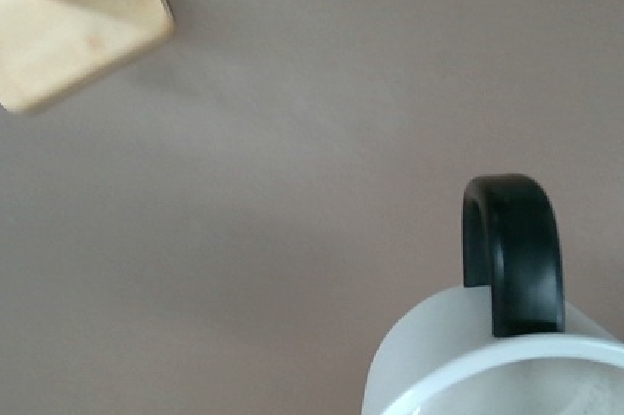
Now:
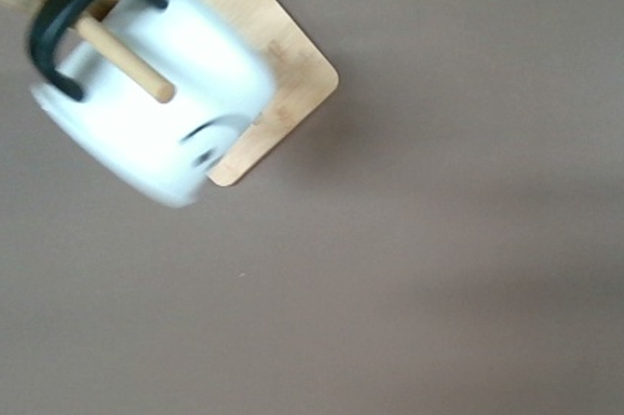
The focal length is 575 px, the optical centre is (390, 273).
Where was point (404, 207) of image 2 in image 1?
[210, 198]
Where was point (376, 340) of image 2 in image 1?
[140, 345]
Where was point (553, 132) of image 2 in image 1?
[408, 161]
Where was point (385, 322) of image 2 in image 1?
[155, 328]
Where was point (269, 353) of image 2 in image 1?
[19, 321]
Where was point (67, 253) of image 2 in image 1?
out of view
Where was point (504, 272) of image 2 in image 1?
[307, 314]
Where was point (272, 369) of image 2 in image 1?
[17, 341]
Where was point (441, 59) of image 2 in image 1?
[296, 35]
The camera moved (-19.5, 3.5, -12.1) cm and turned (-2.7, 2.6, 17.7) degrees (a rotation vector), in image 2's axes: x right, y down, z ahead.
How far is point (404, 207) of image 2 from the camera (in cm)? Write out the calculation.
In image 1: (210, 198)
Lens distortion: small
With the camera's turn undone = (210, 198) rotated by (2.7, -2.6, -17.7) degrees = (161, 233)
Parallax in x = 161 − 404 = -243 px
Pixels from centre = 161 − 390 = -229 px
Depth = (focal length × move right − pixels from centre × move ahead) ÷ parallax = (575 × (-19.5) − (-229) × (-12.1)) ÷ (-243) = (-11212.5 − 2770.9) ÷ (-243) = -13983.4 ÷ (-243) = 57.5 cm
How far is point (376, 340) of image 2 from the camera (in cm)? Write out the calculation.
In image 1: (140, 345)
Lens distortion: small
With the camera's turn undone = (140, 345) rotated by (2.7, -2.6, -17.7) degrees = (141, 397)
Parallax in x = 141 − 376 = -235 px
Pixels from centre = 141 − 390 = -249 px
Depth = (focal length × move right − pixels from centre × move ahead) ÷ parallax = (575 × (-19.5) − (-249) × (-12.1)) ÷ (-235) = (-11212.5 − 3012.9) ÷ (-235) = -14225.4 ÷ (-235) = 60.5 cm
